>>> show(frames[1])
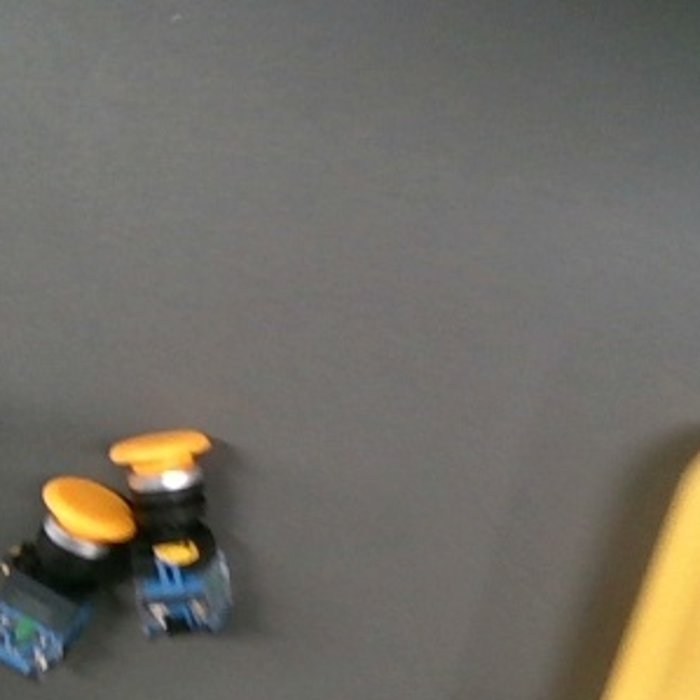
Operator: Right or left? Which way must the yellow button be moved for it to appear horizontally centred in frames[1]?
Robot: Right.
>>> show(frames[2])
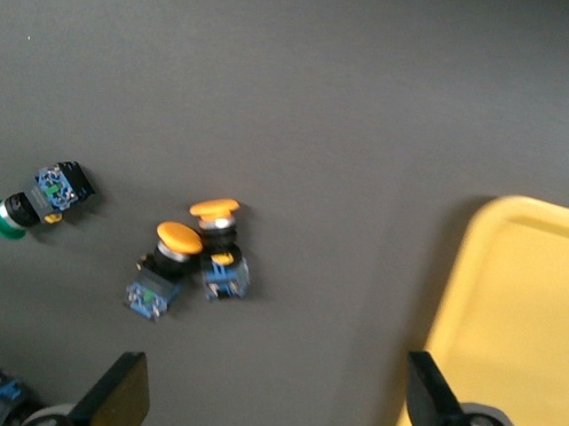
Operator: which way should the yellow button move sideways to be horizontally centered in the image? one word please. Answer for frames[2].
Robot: Right.
